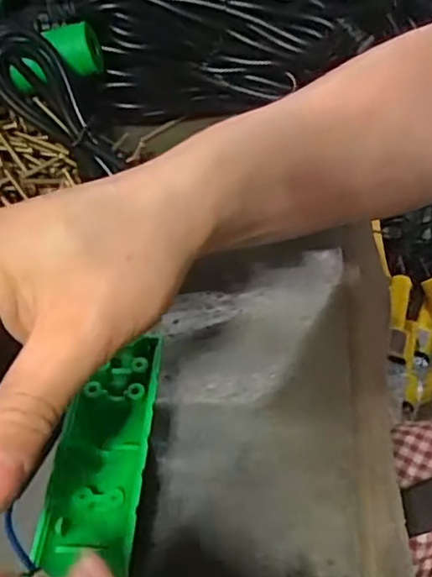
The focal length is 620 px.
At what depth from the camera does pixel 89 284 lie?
181 millimetres

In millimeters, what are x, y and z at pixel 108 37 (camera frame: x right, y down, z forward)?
(-70, -164, 399)

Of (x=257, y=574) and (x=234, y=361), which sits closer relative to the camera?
(x=257, y=574)

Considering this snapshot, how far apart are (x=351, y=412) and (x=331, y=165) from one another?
0.356 ft

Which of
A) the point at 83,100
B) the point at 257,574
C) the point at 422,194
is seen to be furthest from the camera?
the point at 83,100

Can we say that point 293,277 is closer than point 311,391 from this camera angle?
No

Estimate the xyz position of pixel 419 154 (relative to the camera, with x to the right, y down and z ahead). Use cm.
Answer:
(9.1, -6.0, 27.2)

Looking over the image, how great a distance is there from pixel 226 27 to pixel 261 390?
0.812ft

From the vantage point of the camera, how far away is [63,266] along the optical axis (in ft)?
0.59

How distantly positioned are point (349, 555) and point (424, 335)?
954 millimetres

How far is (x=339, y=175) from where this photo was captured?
0.25 m

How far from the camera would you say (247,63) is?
0.41 m

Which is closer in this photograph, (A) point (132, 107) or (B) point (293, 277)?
(B) point (293, 277)

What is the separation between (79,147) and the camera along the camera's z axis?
13.76 inches

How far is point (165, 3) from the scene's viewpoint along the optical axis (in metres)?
0.40

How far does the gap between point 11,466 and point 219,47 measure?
12.46 inches

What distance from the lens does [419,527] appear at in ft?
1.18

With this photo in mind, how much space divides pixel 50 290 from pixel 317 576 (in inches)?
5.71

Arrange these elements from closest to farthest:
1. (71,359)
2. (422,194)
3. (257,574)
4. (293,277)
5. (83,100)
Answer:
(71,359)
(257,574)
(422,194)
(293,277)
(83,100)

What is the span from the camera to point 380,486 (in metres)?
0.26

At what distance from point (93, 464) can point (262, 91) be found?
0.29m

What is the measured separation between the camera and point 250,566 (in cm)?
23.7

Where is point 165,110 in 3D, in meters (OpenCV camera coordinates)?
(-0.035, -0.124, 0.428)
